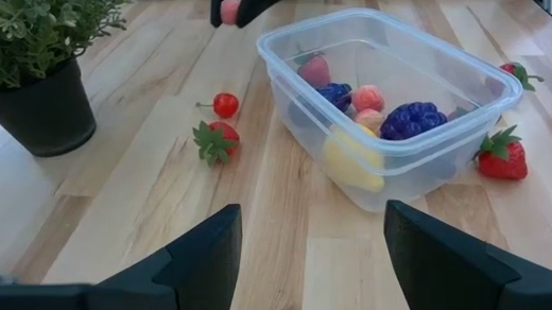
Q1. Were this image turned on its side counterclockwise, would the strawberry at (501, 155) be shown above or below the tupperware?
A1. Above.

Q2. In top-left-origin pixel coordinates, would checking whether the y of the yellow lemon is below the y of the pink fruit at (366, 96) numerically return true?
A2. No.

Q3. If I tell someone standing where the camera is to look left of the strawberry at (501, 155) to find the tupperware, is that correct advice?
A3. Yes.

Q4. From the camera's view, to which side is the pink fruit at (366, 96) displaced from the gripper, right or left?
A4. Right.

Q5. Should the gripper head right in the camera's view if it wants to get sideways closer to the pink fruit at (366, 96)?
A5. Yes.

